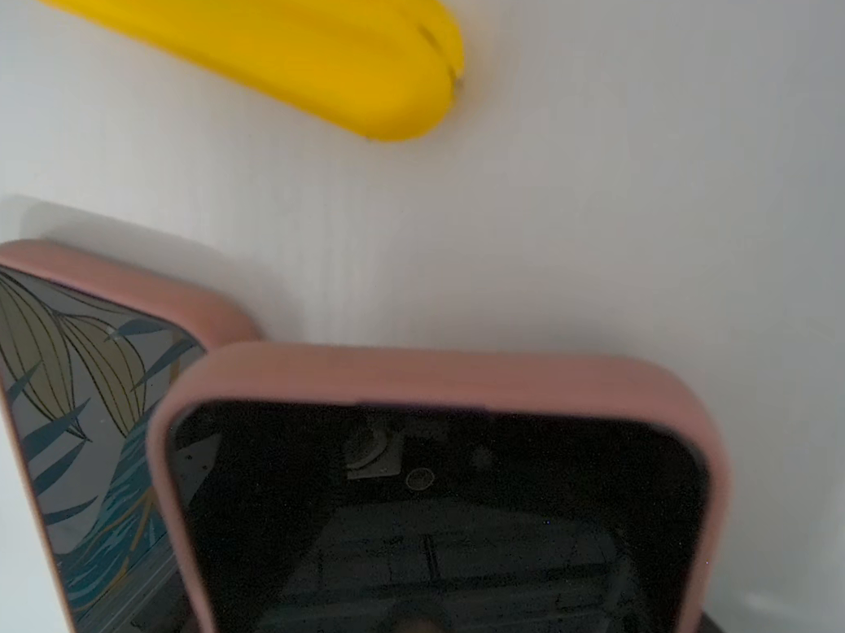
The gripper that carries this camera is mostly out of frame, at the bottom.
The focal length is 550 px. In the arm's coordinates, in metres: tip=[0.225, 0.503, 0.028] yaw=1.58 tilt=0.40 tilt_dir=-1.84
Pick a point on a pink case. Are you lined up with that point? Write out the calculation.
Pink case: pixel (181, 304)
Going straight down, the gripper lands at: (463, 554)
Offset right in the picture ≈ -0.053 m
Offset up in the picture ≈ 0.045 m
Picture right, in the arm's axes = (cos(yaw), sin(yaw)) = (cos(1.58), sin(1.58)) = (-0.009, 1.000)
Picture up, in the arm's axes = (-sin(yaw), cos(yaw)) = (-1.000, -0.009)
Move = offset right * picture right + offset up * picture up = -0.053 * (-0.009, 1.000) + 0.045 * (-1.000, -0.009) = (-0.045, -0.053) m
Goal = tip + move = (0.225, 0.503) + (-0.045, -0.053) = (0.180, 0.450) m
Distance to move = sqrt((-0.045)^2 + (-0.053)^2) = 0.070 m
Lined up (within 0.02 m)? 0.070 >= 0.02, so no
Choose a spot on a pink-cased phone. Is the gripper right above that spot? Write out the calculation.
Pink-cased phone: pixel (94, 328)
Going straight down, the gripper lands at: (463, 554)
Offset right in the picture ≈ -0.074 m
Offset up in the picture ≈ 0.039 m
Picture right, in the arm's axes = (cos(yaw), sin(yaw)) = (cos(1.58), sin(1.58)) = (-0.009, 1.000)
Picture up, in the arm's axes = (-sin(yaw), cos(yaw)) = (-1.000, -0.009)
Move = offset right * picture right + offset up * picture up = -0.074 * (-0.009, 1.000) + 0.039 * (-1.000, -0.009) = (-0.038, -0.074) m
Goal = tip + move = (0.225, 0.503) + (-0.038, -0.074) = (0.187, 0.429) m
Distance to move = sqrt((-0.038)^2 + (-0.074)^2) = 0.083 m
Lined up (within 0.02 m)? 0.083 >= 0.02, so no
